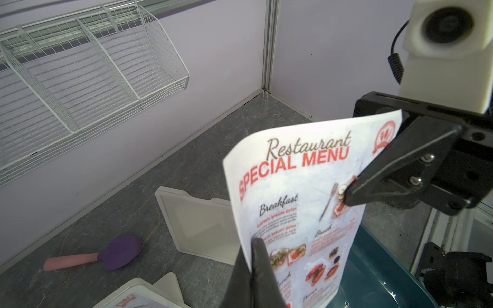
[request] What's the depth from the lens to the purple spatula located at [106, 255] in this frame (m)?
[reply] About 0.438m
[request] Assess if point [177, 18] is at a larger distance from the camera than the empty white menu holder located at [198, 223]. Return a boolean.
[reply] True
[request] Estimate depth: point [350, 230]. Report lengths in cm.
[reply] About 14.6cm
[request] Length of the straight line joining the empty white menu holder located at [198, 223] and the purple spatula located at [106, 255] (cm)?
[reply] About 29.5cm
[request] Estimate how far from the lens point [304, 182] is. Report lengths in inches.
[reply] About 4.0in
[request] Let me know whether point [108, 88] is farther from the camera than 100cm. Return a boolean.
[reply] False
